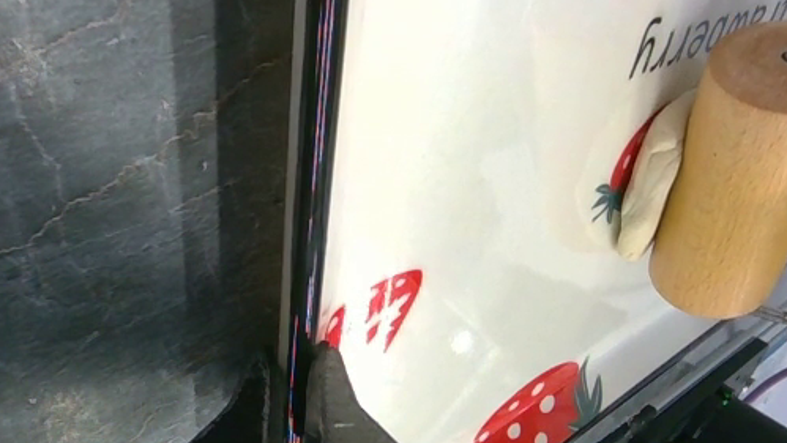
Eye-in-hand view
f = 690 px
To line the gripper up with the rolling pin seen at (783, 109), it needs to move 12.4 centimetres to the right.
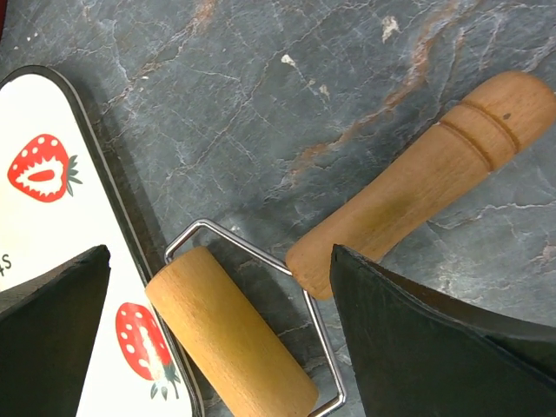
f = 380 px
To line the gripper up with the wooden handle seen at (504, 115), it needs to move 10.1 centimetres to the right.
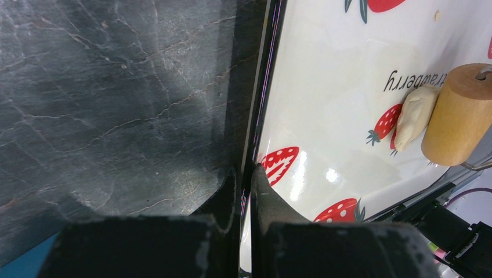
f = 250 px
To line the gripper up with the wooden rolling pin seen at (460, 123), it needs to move 17.0 centimetres to the right.
